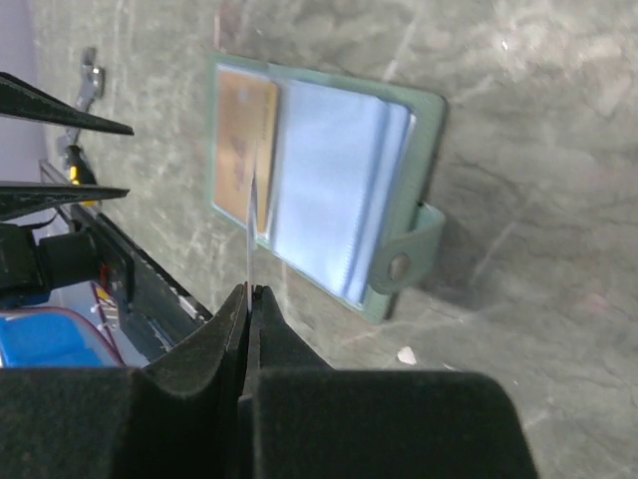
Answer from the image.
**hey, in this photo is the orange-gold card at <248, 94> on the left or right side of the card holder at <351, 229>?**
left

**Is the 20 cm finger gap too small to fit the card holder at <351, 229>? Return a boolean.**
false

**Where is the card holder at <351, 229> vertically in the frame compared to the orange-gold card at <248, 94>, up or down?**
down

